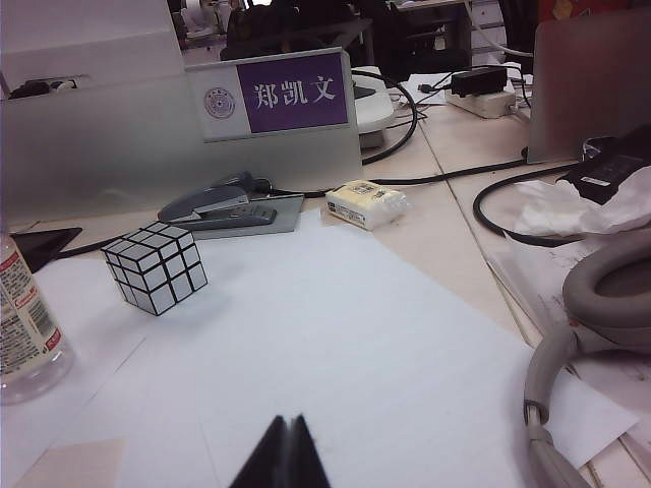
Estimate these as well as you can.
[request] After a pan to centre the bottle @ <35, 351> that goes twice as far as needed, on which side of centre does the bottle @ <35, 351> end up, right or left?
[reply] Right.
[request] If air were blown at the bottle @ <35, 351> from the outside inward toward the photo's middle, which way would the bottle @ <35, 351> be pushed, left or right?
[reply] Right.
